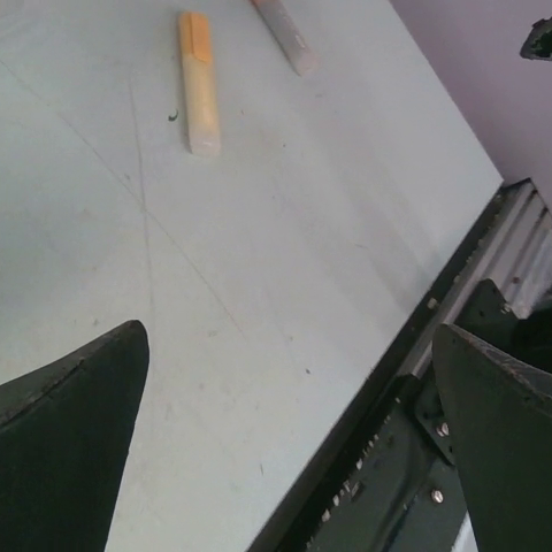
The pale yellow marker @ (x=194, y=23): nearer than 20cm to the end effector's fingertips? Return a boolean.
False
